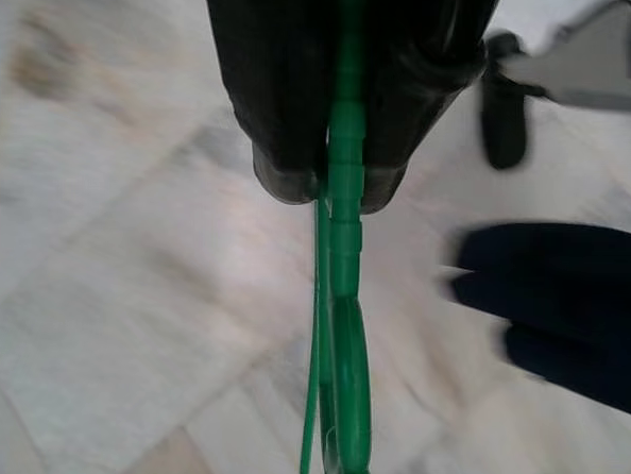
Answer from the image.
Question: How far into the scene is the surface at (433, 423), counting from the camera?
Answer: 65.7 centimeters.

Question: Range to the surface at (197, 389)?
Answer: 66.8 centimeters.

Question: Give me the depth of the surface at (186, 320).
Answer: 66.2 centimeters.

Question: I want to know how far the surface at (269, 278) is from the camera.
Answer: 64.9 centimeters.

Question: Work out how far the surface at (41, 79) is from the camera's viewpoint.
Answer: 64.8 centimeters.

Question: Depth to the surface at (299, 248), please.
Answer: 64.2 centimeters.

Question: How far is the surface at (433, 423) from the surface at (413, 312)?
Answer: 18.1 centimeters.

